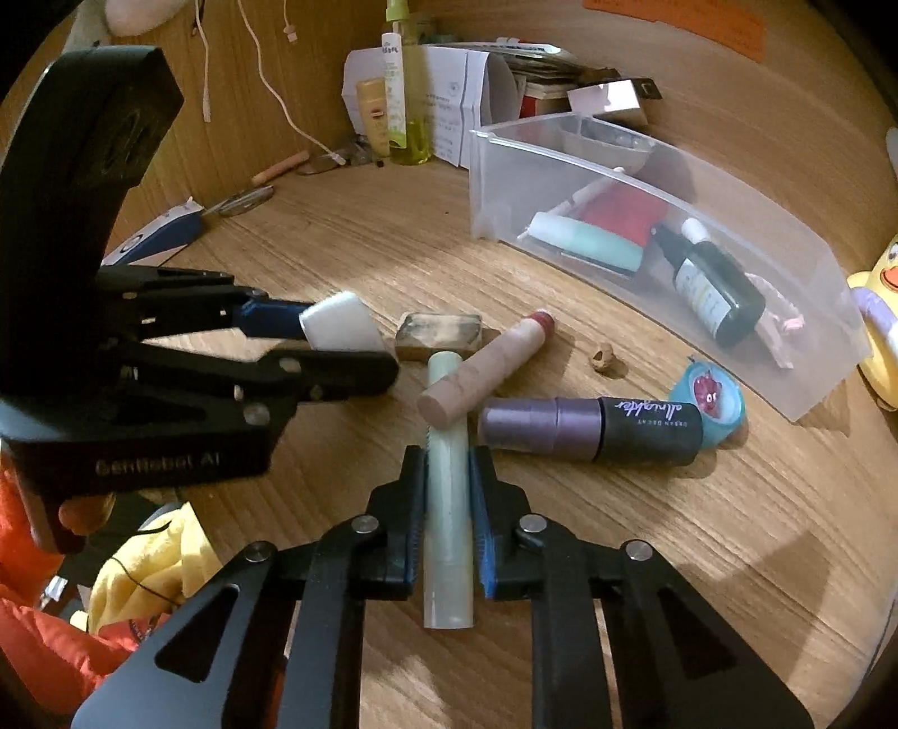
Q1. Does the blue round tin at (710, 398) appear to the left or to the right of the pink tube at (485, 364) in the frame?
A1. right

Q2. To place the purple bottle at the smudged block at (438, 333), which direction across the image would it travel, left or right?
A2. left

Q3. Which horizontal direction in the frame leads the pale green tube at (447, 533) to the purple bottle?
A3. right

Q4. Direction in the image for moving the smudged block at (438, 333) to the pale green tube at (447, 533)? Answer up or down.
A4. down

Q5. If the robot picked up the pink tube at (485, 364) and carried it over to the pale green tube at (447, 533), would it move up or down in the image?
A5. down

